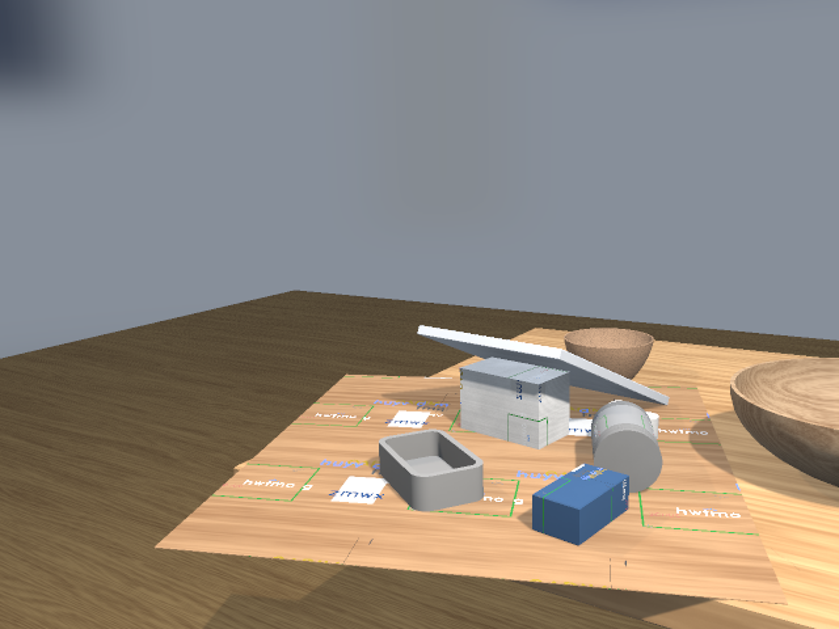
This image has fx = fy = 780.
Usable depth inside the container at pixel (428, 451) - 0.021 metres
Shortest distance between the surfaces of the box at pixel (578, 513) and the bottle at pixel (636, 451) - 0.012 metres
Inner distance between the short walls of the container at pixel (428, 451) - 0.079 metres
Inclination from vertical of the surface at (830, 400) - 41 deg
